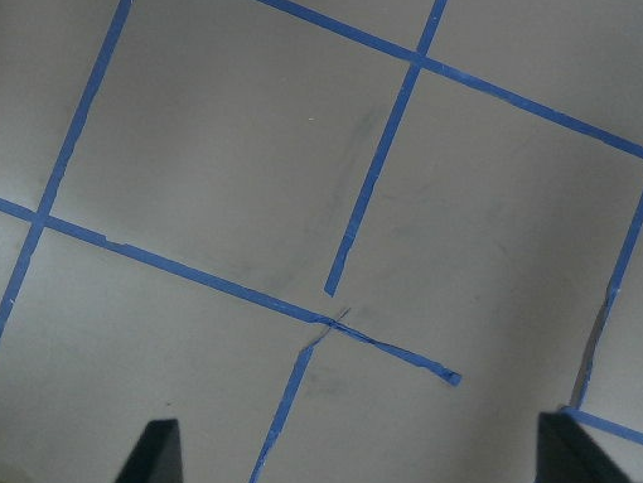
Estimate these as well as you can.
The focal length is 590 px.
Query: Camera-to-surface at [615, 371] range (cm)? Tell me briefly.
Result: The camera is 53.5 cm from the surface at [615, 371].
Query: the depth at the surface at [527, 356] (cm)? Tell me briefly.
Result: 52.5 cm or so.
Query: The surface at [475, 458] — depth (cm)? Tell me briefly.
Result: That's 52.6 cm.
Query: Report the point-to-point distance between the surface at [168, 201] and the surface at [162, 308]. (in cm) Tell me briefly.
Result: 9.0 cm
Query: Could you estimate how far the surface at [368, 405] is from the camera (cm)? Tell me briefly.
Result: About 51.3 cm.
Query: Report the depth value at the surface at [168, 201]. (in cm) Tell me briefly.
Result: 48.5 cm, roughly.
